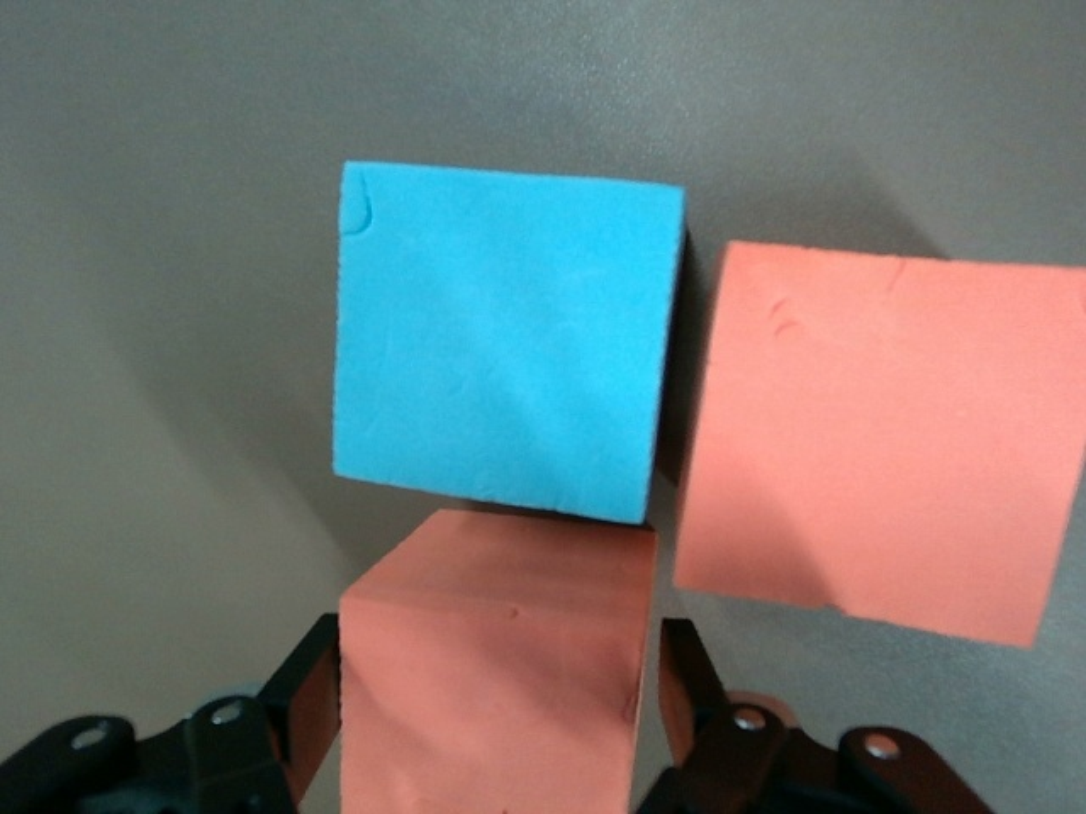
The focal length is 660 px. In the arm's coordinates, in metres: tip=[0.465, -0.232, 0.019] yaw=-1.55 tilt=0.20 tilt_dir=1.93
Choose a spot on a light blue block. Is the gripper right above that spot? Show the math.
Light blue block: pixel (506, 340)
Going straight down, the gripper lands at: (507, 662)
Offset right in the image: about 0.012 m
Offset up in the image: about 0.082 m
Image right, in the arm's axes = (cos(yaw), sin(yaw)) = (cos(-1.55), sin(-1.55)) = (0.021, -1.000)
Image up, in the arm's axes = (-sin(yaw), cos(yaw)) = (1.000, 0.021)
Move = offset right * image right + offset up * image up = 0.012 * (0.021, -1.000) + 0.082 * (1.000, 0.021) = (0.082, -0.010) m
New position = tip + move = (0.465, -0.232) + (0.082, -0.010) = (0.547, -0.242) m
Length of the move = sqrt(0.082^2 + (-0.010)^2) = 0.083 m
Lined up (within 0.02 m)? 0.083 >= 0.02, so no
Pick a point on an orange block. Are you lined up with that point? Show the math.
Orange block: pixel (496, 662)
Going straight down, the gripper lands at: (507, 662)
Offset right in the image: about 0.007 m
Offset up in the image: about 0.020 m
Image right, in the arm's axes = (cos(yaw), sin(yaw)) = (cos(-1.55), sin(-1.55)) = (0.021, -1.000)
Image up, in the arm's axes = (-sin(yaw), cos(yaw)) = (1.000, 0.021)
Move = offset right * image right + offset up * image up = 0.007 * (0.021, -1.000) + 0.020 * (1.000, 0.021) = (0.020, -0.007) m
New position = tip + move = (0.465, -0.232) + (0.020, -0.007) = (0.485, -0.239) m
Length of the move = sqrt(0.020^2 + (-0.007)^2) = 0.021 m
Lined up (within 0.02 m)? 0.021 >= 0.02, so no
